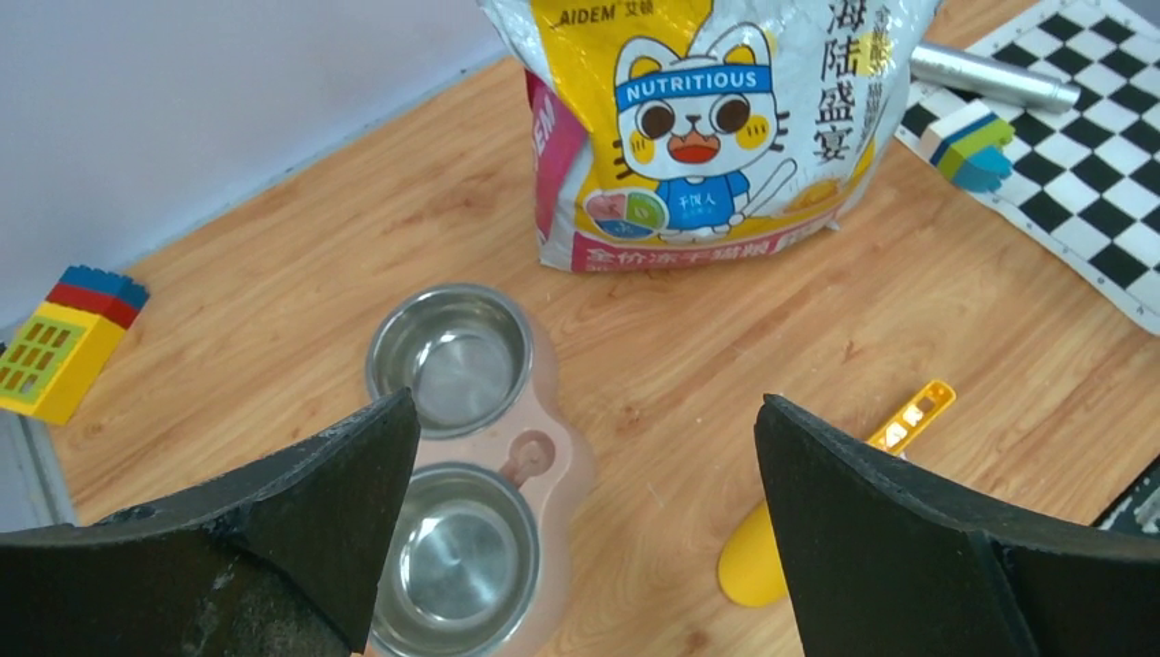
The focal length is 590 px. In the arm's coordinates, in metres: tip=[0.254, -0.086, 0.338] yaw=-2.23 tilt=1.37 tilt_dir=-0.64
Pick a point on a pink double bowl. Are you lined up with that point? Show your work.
Pink double bowl: pixel (476, 574)
Going straight down, the gripper lands at: (625, 560)
Gap right in the picture ≈ -0.108 m
Gap up in the picture ≈ -0.012 m
Picture right, in the arm's axes = (cos(yaw), sin(yaw)) = (cos(-2.23), sin(-2.23)) = (-0.612, -0.790)
Picture up, in the arm's axes = (-sin(yaw), cos(yaw)) = (0.790, -0.612)
Move = gap right × picture right + gap up × picture up = -0.108 × (-0.612, -0.790) + (-0.012) × (0.790, -0.612) = (0.057, 0.093) m
Target = tip + move = (0.254, -0.086) + (0.057, 0.093) = (0.311, 0.007) m
Distance to move = √(0.057² + 0.093²) = 0.109 m
Lined up (within 0.02 m)? 0.109 ≥ 0.02, so no
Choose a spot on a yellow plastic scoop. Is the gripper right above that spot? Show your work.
Yellow plastic scoop: pixel (751, 578)
Going straight down, the gripper lands at: (625, 560)
Gap right in the picture ≈ 0.089 m
Gap up in the picture ≈ -0.014 m
Picture right, in the arm's axes = (cos(yaw), sin(yaw)) = (cos(-2.23), sin(-2.23)) = (-0.612, -0.790)
Picture up, in the arm's axes = (-sin(yaw), cos(yaw)) = (0.790, -0.612)
Move = gap right × picture right + gap up × picture up = 0.089 × (-0.612, -0.790) + (-0.014) × (0.790, -0.612) = (-0.066, -0.062) m
Target = tip + move = (0.254, -0.086) + (-0.066, -0.062) = (0.188, -0.148) m
Distance to move = √((-0.066)² + (-0.062)²) = 0.091 m
Lined up (within 0.02 m)? 0.091 ≥ 0.02, so no
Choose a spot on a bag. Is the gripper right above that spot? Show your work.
Bag: pixel (718, 108)
Going straight down, the gripper lands at: (625, 560)
Gap right in the picture ≈ 0.070 m
Gap up in the picture ≈ 0.246 m
Picture right, in the arm's axes = (cos(yaw), sin(yaw)) = (cos(-2.23), sin(-2.23)) = (-0.612, -0.790)
Picture up, in the arm's axes = (-sin(yaw), cos(yaw)) = (0.790, -0.612)
Move = gap right × picture right + gap up × picture up = 0.070 × (-0.612, -0.790) + 0.246 × (0.790, -0.612) = (0.152, -0.206) m
Target = tip + move = (0.254, -0.086) + (0.152, -0.206) = (0.406, -0.292) m
Distance to move = √(0.152² + (-0.206)²) = 0.256 m
Lined up (within 0.02 m)? 0.256 ≥ 0.02, so no
